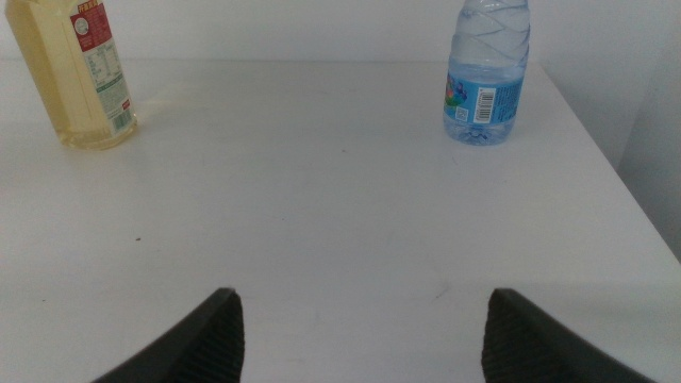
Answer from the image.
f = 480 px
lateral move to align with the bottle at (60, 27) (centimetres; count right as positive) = -22.6
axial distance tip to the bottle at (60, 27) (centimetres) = 29.6
